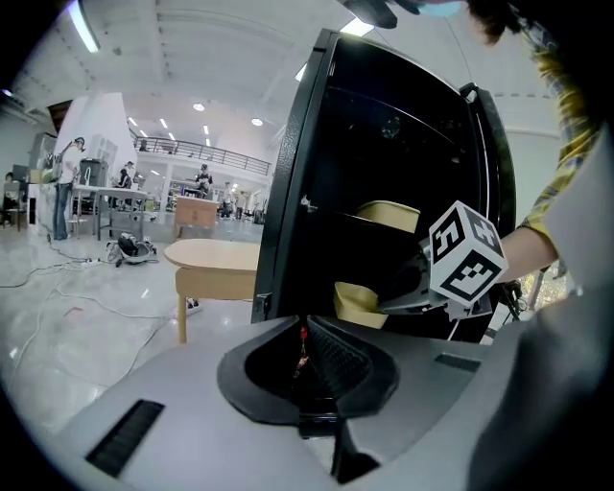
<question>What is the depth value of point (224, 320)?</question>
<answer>76.0 cm</answer>
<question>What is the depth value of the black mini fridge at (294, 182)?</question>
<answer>15.1 cm</answer>
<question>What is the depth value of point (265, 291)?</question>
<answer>16.5 cm</answer>
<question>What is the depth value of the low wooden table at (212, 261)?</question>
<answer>48.7 cm</answer>
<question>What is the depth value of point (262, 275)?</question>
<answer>16.3 cm</answer>
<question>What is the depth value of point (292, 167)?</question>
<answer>14.8 cm</answer>
